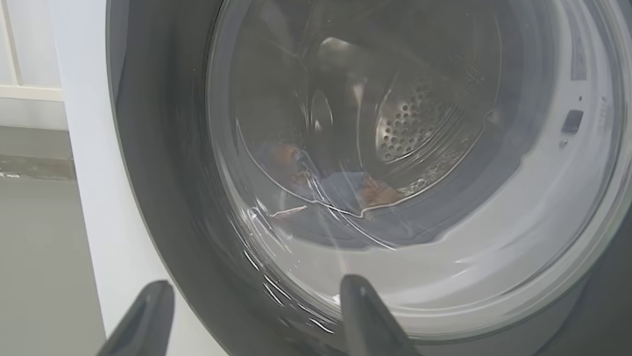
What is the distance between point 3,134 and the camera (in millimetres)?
1086

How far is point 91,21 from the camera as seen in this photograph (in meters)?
0.417

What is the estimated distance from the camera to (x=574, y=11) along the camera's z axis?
41.1cm

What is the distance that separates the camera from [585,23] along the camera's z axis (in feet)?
1.348

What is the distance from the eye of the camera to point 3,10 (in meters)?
0.925

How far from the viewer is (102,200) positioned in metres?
0.478

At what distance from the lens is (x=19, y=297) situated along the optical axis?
0.676 meters

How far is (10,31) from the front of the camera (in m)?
0.951
